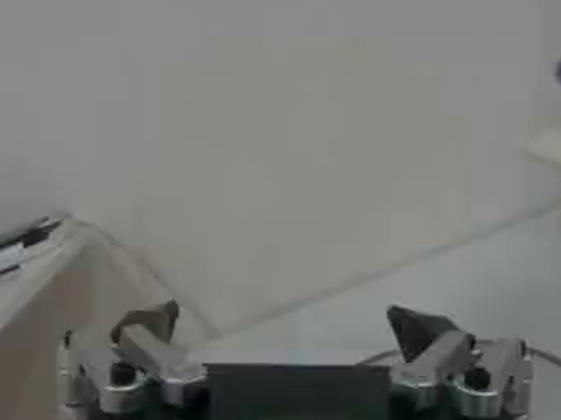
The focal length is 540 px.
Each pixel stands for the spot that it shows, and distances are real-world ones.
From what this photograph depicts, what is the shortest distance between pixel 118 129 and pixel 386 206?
1.156ft

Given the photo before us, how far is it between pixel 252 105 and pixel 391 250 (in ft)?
0.85

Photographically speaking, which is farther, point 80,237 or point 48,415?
point 48,415

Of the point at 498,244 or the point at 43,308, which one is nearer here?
the point at 498,244

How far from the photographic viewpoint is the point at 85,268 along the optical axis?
72.1 cm

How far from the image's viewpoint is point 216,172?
2.239 ft

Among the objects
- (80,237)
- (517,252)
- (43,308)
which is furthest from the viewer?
(43,308)

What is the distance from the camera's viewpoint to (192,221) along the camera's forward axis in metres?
0.70

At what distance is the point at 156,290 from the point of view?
736 mm

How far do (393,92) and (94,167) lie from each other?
388mm

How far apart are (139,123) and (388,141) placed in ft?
1.01

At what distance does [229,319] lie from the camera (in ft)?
2.45

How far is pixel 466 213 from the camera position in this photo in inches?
27.04

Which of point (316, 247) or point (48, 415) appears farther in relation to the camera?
point (48, 415)

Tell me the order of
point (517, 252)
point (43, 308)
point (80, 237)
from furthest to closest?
point (43, 308)
point (80, 237)
point (517, 252)

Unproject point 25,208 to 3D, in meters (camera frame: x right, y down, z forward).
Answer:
(-0.342, -0.002, 0.708)

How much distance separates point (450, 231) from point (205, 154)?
0.33 metres

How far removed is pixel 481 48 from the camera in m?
0.62

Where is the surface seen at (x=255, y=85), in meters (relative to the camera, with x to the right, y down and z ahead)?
(-0.030, -0.151, 0.646)

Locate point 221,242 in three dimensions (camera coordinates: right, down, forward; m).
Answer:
(-0.078, 0.042, 0.712)

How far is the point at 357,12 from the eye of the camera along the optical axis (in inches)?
24.23

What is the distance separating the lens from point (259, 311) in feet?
2.43

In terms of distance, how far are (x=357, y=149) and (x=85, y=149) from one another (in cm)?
34.5
